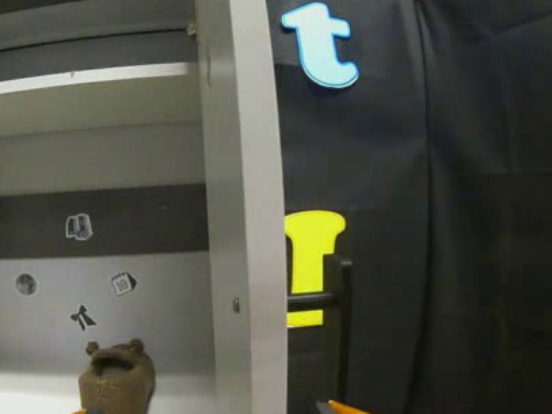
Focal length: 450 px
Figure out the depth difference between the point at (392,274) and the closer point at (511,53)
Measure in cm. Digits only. 27.8
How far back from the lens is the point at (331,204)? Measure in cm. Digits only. 108.3
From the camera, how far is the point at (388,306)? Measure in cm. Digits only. 112.6
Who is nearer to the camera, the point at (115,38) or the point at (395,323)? point at (115,38)
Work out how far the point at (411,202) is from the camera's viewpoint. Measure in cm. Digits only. 113.9
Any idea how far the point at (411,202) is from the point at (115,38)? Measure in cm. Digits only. 85.7
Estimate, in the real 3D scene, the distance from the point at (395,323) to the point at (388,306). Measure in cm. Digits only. 6.5
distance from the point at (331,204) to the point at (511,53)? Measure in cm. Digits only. 62.3
